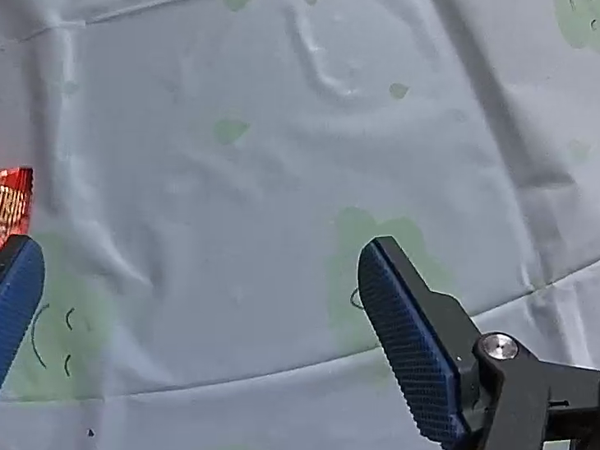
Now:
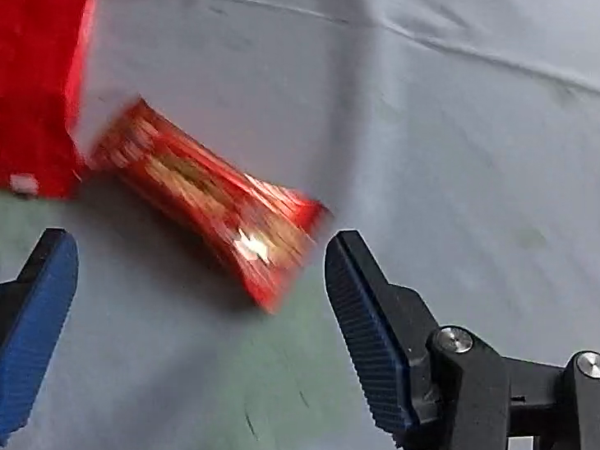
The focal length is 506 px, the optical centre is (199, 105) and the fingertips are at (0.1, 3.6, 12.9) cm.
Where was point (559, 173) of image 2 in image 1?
[247, 64]
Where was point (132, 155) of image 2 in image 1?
out of view
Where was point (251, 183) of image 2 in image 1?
out of view
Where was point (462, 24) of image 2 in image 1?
out of view
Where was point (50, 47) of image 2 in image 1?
out of view
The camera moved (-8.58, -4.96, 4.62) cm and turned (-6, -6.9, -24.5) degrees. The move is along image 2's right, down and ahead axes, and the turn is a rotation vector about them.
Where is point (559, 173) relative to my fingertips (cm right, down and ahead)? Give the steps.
In image 1: (247, 64)
Lens distortion: too large to triangulate
Depth ≈ 15.9 cm
Right of the camera ≈ 14.0 cm
Down from the camera ≈ 2.7 cm
From the fingertips = (right, down, depth) - fingertips = (14.0, 2.7, 15.9) - (0.1, 3.6, 12.9) = (13.9, -0.9, 3.0) cm
Between the fingers? no
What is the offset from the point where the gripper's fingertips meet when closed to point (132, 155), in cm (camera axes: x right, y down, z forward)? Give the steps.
In image 1: out of view, so can't triangulate
Depth ≈ 16.3 cm
Right of the camera = (x - centre x) · depth / focal length = (132 - 199) · 16.3 / 506 = -2.2 cm
Down from the camera = (y - centre y) · depth / focal length = (155 - 105) · 16.3 / 506 = 1.6 cm
From the fingertips = (right, down, depth) - fingertips = (-2.2, 1.6, 16.3) - (0.1, 3.6, 12.9) = (-2.3, -2.0, 3.4) cm
Between the fingers? no
